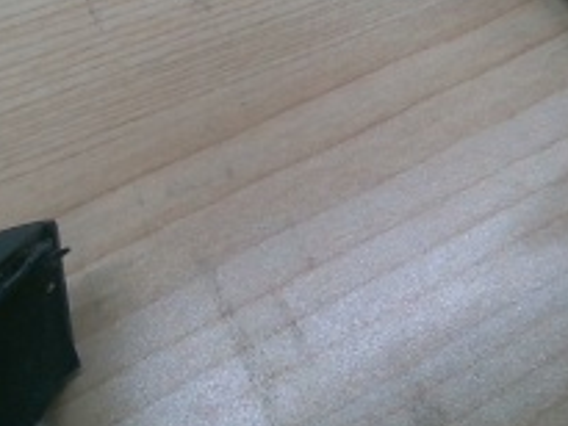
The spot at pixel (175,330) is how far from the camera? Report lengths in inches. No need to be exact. 4 in, roughly.
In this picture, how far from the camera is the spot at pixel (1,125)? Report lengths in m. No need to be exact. The spot at pixel (1,125) sits about 0.12 m away.
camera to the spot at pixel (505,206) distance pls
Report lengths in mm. That's 107 mm.
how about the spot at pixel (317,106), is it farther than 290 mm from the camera no
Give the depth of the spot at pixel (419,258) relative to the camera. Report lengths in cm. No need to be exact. Roughly 10 cm from the viewpoint.
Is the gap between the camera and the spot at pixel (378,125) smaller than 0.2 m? yes
